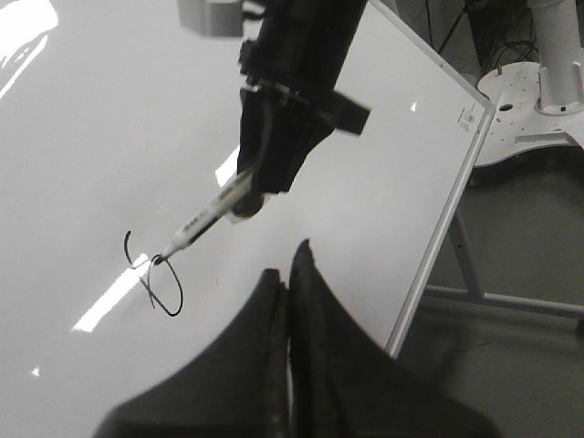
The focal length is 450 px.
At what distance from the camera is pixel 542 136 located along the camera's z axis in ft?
5.208

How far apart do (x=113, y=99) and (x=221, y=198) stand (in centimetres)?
22.7

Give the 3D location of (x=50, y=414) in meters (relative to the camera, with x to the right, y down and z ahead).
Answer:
(-0.188, 0.168, 0.350)

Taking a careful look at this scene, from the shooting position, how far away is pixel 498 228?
1560 mm

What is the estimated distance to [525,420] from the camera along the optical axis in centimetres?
106.3

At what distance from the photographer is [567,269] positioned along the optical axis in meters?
1.335

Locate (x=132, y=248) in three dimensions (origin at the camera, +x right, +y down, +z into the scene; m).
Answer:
(-0.153, 0.048, 0.429)

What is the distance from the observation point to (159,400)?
0.062 m

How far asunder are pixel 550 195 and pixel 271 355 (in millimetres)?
1741

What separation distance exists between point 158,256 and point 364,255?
0.804ft

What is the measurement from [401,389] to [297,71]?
244mm

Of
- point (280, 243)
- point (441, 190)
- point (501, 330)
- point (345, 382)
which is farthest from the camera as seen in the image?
point (501, 330)

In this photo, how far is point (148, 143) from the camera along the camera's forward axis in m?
0.476

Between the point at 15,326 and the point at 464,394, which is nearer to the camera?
the point at 15,326

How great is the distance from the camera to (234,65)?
564 millimetres

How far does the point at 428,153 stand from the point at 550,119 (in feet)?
4.008

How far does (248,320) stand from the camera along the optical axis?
0.309ft

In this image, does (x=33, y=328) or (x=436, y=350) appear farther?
(x=436, y=350)

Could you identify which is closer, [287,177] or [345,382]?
[345,382]

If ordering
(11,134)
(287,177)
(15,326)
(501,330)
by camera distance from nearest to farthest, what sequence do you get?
(287,177), (15,326), (11,134), (501,330)

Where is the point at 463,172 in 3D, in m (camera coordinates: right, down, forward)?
(0.267, -0.041, 0.706)

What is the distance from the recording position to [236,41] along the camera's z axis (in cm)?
58.1

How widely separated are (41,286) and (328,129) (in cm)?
27.8
